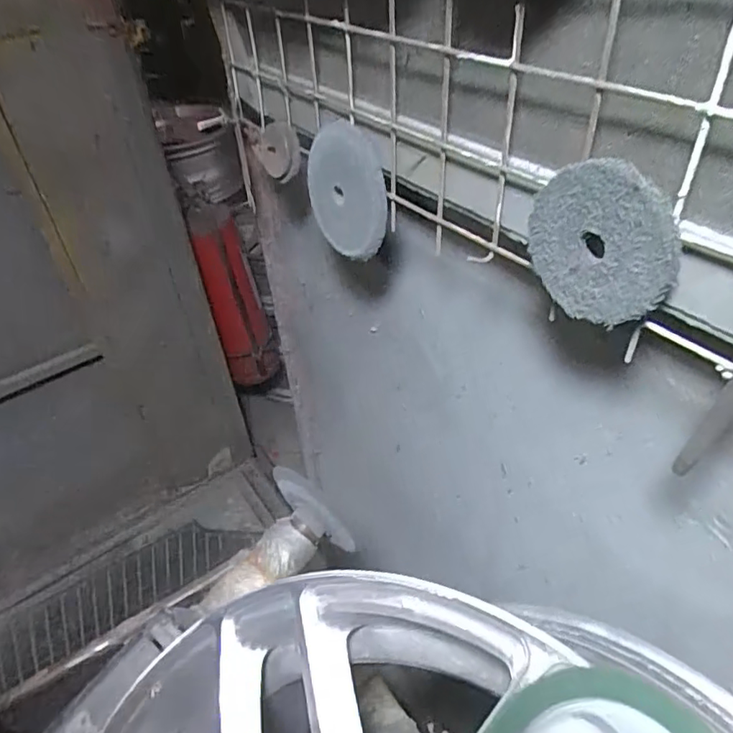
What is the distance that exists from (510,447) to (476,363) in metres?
0.090

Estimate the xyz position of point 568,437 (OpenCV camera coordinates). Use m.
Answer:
(0.168, 0.059, 0.469)

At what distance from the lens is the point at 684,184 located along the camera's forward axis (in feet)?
0.852

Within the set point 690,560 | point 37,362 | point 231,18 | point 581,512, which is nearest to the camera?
point 690,560

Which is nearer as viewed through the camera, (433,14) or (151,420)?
(433,14)

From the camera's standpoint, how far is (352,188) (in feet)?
1.555

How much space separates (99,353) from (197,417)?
11.31 inches

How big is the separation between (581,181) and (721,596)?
319 millimetres

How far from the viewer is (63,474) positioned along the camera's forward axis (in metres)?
1.375

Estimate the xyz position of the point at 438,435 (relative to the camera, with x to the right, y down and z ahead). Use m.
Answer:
(0.082, 0.079, 0.642)

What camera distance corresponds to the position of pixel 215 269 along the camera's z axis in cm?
139.9

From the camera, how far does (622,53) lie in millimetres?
276

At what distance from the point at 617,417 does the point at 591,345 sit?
5.7cm

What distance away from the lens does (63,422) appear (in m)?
1.324

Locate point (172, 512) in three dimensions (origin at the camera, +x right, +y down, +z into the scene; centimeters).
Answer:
(-51.4, 38.8, 150.2)

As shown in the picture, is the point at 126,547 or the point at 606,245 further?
the point at 126,547

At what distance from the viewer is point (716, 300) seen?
0.907 feet

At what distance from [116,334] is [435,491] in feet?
2.841

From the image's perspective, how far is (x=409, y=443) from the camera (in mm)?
702

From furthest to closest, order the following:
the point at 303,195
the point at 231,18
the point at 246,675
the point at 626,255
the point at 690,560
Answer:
the point at 303,195
the point at 231,18
the point at 690,560
the point at 246,675
the point at 626,255

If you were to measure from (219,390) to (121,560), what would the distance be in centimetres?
50.8

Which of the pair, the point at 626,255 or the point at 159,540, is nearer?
the point at 626,255

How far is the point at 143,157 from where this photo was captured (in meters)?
1.098
